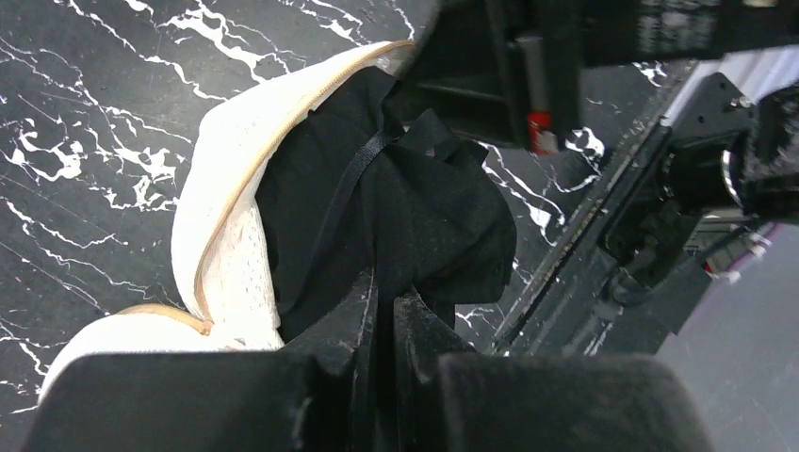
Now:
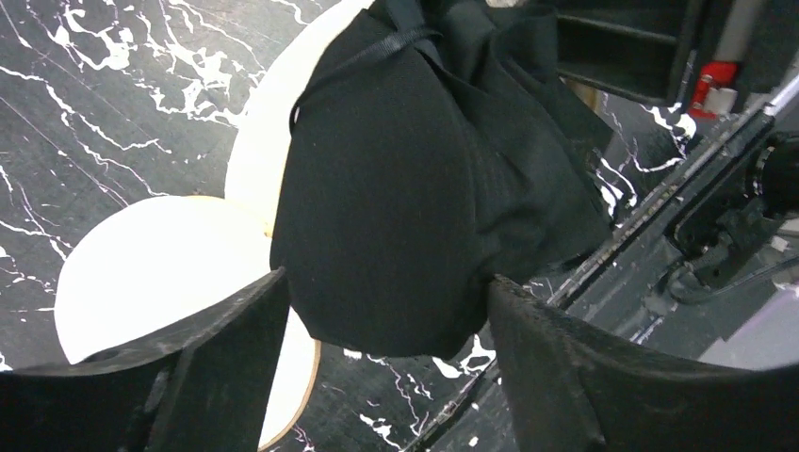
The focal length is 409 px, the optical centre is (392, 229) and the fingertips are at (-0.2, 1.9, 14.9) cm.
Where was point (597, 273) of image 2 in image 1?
[544, 290]
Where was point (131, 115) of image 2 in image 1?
[87, 216]
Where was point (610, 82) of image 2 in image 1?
[476, 132]
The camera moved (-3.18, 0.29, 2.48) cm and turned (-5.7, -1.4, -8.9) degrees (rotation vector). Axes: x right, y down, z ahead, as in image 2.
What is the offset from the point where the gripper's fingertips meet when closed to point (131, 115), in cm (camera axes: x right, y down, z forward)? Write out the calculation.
In image 1: (87, 216)
Lens distortion: small
Corrected for the turn = (87, 216) rotated by (5.7, 1.4, 8.9) degrees = (107, 129)
Parallax in x = 107 - 131 = -24 px
Pixels from centre = 107 - 392 = -285 px
Depth = (focal length × move right - pixels from centre × move ahead) / parallax = (409 × (-3.18) - (-285) × 2.48) / (-24) = (-1300.62 - (-706.8)) / (-24) = -593.82 / (-24) = 24.7 cm
Right of the camera ≈ -16.0 cm
Down from the camera ≈ -7.0 cm
Offset = (right, down, depth) - fingertips = (-16.0, -7.0, 24.7) - (-0.2, 1.9, 14.9) = (-15.8, -8.9, 9.8) cm
Is that point where the fingertips would close? no
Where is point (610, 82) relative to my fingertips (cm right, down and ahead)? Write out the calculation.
In image 1: (476, 132)
Lens distortion: small
Corrected for the turn = (476, 132) rotated by (5.7, 1.4, 8.9) degrees = (507, 103)
Parallax in x = 507 - 610 = -103 px
Pixels from centre = 507 - 392 = 115 px
Depth = (focal length × move right - pixels from centre × move ahead) / parallax = (409 × (-3.18) - 115 × 2.48) / (-103) = (-1300.62 - 285.2) / (-103) = -1585.82 / (-103) = 15.4 cm
Right of the camera ≈ 8.4 cm
Down from the camera ≈ -5.6 cm
Offset = (right, down, depth) - fingertips = (8.4, -5.6, 15.4) - (-0.2, 1.9, 14.9) = (8.6, -7.5, 0.5) cm
Is that point where the fingertips would close? no
